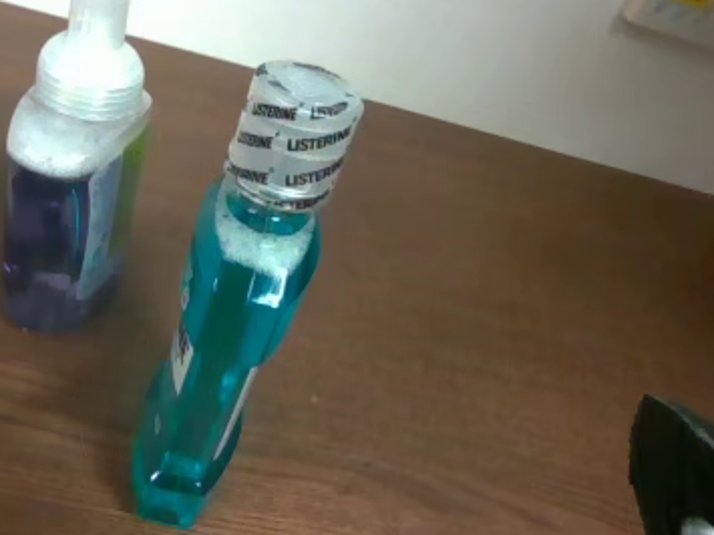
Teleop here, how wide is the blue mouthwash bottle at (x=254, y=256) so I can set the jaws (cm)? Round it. 4 centimeters
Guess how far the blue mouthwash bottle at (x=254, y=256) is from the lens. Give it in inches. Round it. 7 inches
